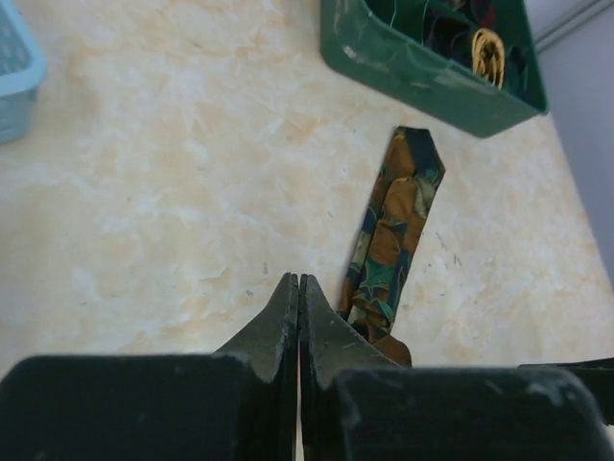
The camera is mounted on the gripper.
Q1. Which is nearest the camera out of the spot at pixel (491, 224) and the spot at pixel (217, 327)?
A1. The spot at pixel (217, 327)

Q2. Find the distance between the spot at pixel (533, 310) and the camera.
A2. 0.527 metres

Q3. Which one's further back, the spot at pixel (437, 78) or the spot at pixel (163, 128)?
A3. The spot at pixel (437, 78)

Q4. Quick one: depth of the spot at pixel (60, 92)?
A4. 0.298 metres

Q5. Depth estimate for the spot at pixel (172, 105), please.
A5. 0.344 metres

